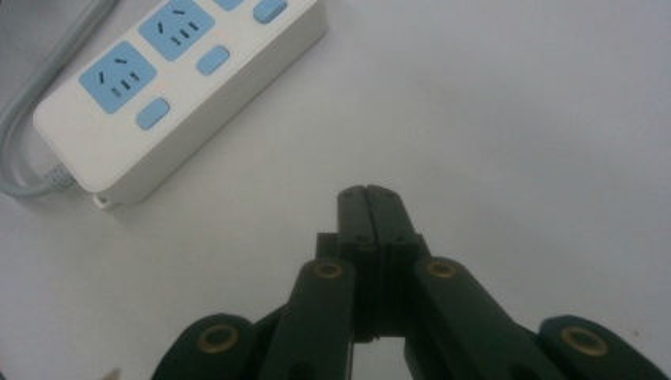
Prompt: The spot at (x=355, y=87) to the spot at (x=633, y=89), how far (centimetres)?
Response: Around 15.2 cm.

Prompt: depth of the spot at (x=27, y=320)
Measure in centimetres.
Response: I'd say 18.4 cm.

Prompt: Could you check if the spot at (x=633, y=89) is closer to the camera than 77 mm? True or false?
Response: false

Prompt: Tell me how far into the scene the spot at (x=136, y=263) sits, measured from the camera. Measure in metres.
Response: Its depth is about 0.187 m.

